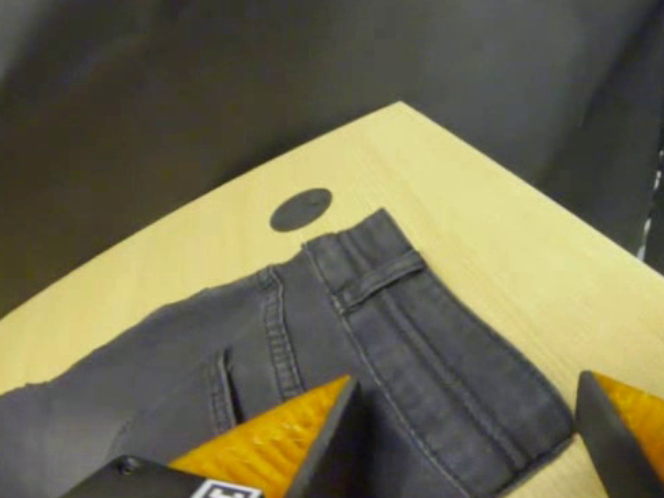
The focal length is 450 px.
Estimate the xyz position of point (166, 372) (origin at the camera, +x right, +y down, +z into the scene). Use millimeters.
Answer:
(-94, 74, 219)

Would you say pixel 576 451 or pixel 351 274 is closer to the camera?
pixel 576 451

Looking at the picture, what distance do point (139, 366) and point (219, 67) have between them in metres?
0.296

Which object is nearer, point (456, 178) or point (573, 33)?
point (456, 178)

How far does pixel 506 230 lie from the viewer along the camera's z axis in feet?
0.629

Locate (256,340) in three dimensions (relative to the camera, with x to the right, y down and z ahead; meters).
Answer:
(-0.038, 0.049, 0.205)

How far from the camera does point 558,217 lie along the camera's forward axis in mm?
181

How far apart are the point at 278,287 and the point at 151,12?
0.309 meters

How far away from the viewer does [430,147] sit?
29.5cm

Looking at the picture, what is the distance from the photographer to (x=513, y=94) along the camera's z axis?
0.410 m

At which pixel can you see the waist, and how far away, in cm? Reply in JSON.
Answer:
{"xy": [372, 263], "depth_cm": 21.2}

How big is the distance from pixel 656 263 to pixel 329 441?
76.8 cm

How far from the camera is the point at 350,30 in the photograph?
371mm

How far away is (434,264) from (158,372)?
0.535ft

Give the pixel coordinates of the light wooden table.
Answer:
(543,256)

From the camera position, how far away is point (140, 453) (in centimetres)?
16.9

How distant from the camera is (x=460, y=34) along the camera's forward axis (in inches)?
14.84

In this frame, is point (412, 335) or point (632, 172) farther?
point (632, 172)

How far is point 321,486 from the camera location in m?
0.101
